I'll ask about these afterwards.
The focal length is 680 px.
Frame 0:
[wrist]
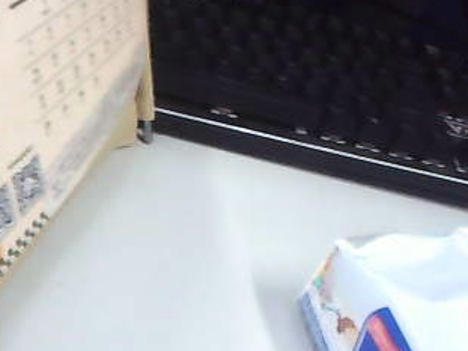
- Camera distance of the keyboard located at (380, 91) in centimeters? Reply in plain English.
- I'd estimate 45.3 centimeters.
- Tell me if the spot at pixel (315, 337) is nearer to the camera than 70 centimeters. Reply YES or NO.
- YES.
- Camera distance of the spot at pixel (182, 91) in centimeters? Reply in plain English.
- Depth: 38.5 centimeters.
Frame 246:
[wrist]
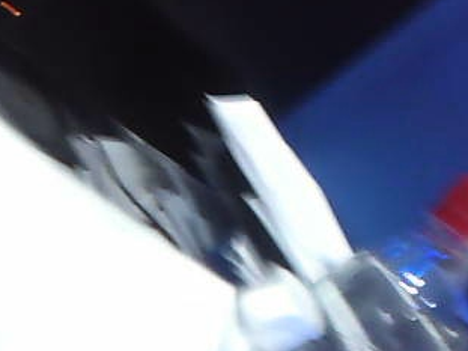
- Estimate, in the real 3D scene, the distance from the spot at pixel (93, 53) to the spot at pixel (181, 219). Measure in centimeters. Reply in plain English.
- Approximately 14.9 centimeters.
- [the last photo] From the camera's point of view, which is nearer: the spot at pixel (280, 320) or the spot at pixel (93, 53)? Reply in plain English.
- Going with the spot at pixel (280, 320).
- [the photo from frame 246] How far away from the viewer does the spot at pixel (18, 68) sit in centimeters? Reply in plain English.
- 55.1 centimeters, roughly.
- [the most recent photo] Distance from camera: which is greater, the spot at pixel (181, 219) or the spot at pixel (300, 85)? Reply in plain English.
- The spot at pixel (300, 85) is the farther one.
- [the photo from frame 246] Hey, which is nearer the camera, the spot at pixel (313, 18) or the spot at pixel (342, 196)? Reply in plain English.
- Pretty sure it's the spot at pixel (313, 18).
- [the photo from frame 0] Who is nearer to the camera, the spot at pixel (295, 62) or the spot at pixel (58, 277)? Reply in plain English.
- Pretty sure it's the spot at pixel (58, 277).
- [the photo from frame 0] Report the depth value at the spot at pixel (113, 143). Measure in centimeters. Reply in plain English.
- The camera is 34.3 centimeters from the spot at pixel (113, 143).
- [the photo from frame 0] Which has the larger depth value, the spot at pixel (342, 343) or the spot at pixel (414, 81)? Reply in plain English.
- The spot at pixel (414, 81) is the farther one.
